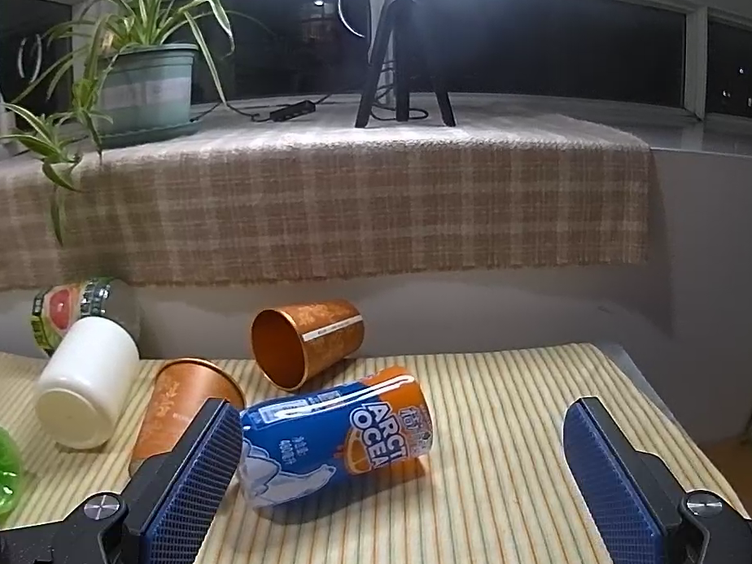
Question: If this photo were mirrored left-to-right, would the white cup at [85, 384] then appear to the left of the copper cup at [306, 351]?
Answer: no

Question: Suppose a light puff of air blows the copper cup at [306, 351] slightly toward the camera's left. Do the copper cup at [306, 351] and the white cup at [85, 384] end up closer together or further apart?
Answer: closer together

